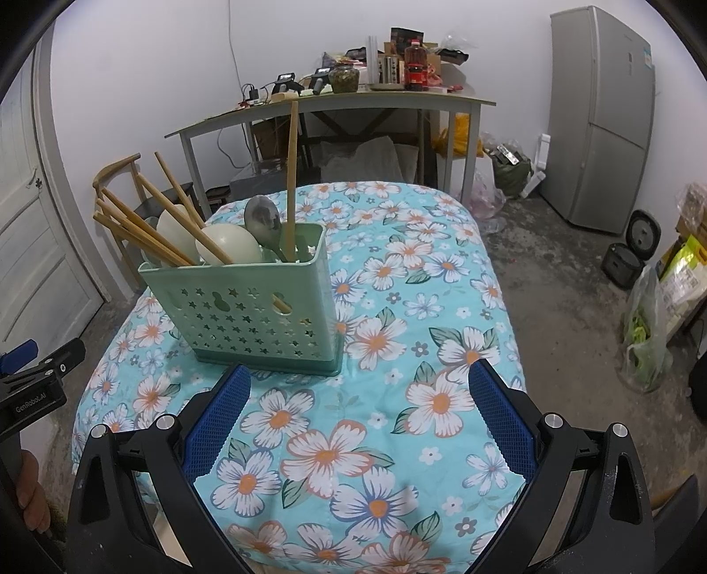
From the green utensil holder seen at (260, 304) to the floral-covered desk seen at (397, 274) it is twenty-one centimetres.
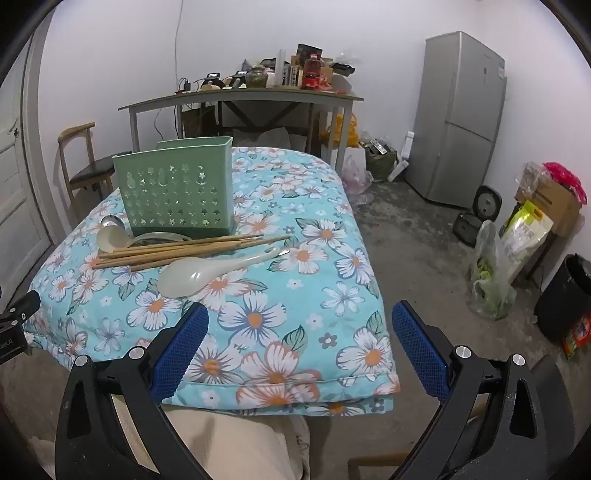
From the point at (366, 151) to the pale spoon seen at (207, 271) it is one hundred eighty-seven centimetres.
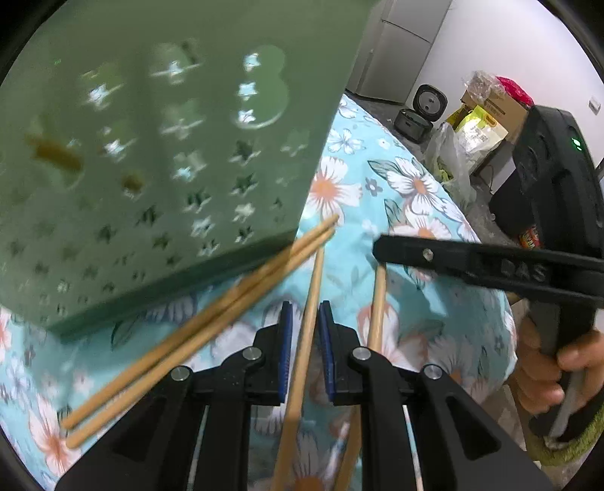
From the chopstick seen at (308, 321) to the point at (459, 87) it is two hundred twenty-two centimetres.
